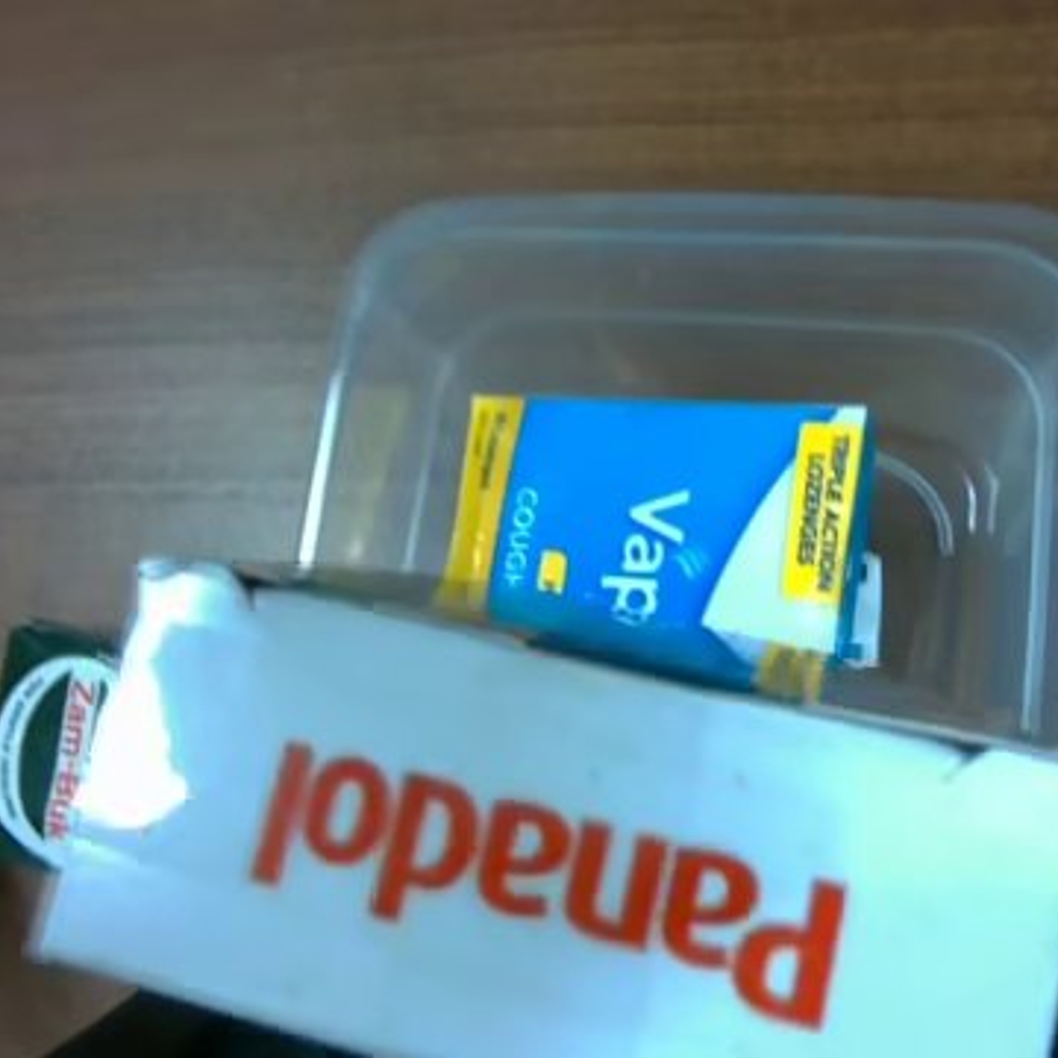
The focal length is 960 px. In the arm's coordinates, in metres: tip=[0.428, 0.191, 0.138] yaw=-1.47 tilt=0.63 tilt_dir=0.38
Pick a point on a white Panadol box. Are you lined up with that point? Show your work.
White Panadol box: at (568, 839)
Where the gripper would land if lowered vertically: (644, 875)
Gap right in the picture ≈ 0.004 m
Gap up in the picture ≈ 0.010 m
Picture right, in the arm's axes = (cos(yaw), sin(yaw)) = (cos(-1.47), sin(-1.47)) = (0.101, -0.995)
Picture up, in the arm's axes = (-sin(yaw), cos(yaw)) = (0.995, 0.101)
Move = gap right × picture right + gap up × picture up = 0.004 × (0.101, -0.995) + 0.010 × (0.995, 0.101) = (0.010, -0.003) m
Target = tip + move = (0.428, 0.191) + (0.010, -0.003) = (0.438, 0.188) m
Length of the move = √(0.010² + (-0.003)²) = 0.010 m
Lined up (within 0.02 m)? 0.010 < 0.02, so yes
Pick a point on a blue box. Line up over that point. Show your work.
Blue box: at (656, 545)
Where the gripper would land if lowered vertically: (644, 875)
Gap right in the picture ≈ -0.013 m
Gap up in the picture ≈ 0.044 m
Picture right, in the arm's axes = (cos(yaw), sin(yaw)) = (cos(-1.47), sin(-1.47)) = (0.101, -0.995)
Picture up, in the arm's axes = (-sin(yaw), cos(yaw)) = (0.995, 0.101)
Move = gap right × picture right + gap up × picture up = -0.013 × (0.101, -0.995) + 0.044 × (0.995, 0.101) = (0.042, 0.017) m
Target = tip + move = (0.428, 0.191) + (0.042, 0.017) = (0.470, 0.208) m
Length of the move = √(0.042² + 0.017²) = 0.045 m
Lined up before the move (within 0.02 m)? 0.045 ≥ 0.02, so no
